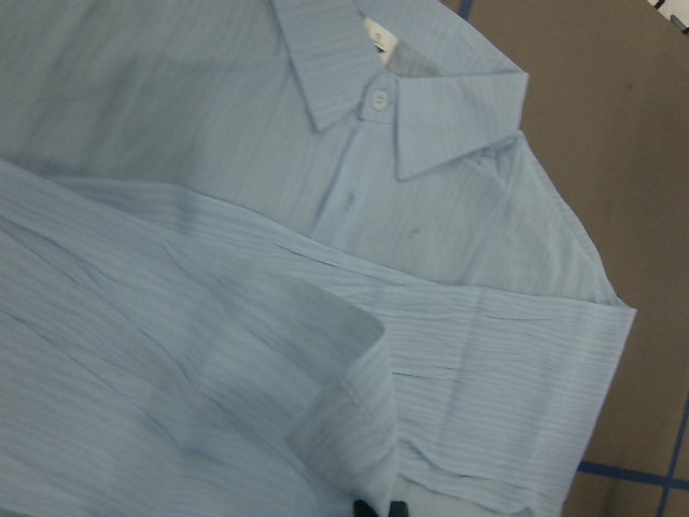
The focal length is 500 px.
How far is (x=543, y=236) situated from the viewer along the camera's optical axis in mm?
389

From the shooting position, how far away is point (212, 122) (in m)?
0.269

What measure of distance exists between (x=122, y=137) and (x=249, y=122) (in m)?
0.067

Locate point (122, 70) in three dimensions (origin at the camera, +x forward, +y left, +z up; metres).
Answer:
(0.248, 0.111, 0.095)

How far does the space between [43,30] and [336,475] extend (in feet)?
0.771

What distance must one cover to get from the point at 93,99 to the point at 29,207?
0.196 feet

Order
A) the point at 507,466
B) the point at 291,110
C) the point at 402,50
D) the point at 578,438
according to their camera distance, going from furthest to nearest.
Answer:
the point at 578,438 > the point at 507,466 > the point at 402,50 > the point at 291,110

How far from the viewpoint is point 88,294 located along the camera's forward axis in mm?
243

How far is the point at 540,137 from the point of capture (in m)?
0.384

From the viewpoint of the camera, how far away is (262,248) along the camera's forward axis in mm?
284

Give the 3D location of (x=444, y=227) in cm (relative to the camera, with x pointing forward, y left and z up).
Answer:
(34.5, -6.8, 2.3)

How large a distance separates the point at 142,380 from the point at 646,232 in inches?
17.11

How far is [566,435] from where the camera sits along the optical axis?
0.404 m

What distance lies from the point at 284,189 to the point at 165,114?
7.4 centimetres

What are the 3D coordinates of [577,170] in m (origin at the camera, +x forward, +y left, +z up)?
(0.406, -0.189, 0.074)

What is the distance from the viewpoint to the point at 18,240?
233mm

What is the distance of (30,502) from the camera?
0.227 metres

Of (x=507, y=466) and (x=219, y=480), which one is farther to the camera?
(x=507, y=466)

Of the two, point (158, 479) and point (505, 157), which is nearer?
point (158, 479)

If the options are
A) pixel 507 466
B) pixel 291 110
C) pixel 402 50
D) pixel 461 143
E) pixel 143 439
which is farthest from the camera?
pixel 507 466

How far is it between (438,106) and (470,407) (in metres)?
0.213

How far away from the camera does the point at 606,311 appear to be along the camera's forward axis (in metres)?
0.424

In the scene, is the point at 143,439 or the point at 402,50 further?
the point at 402,50
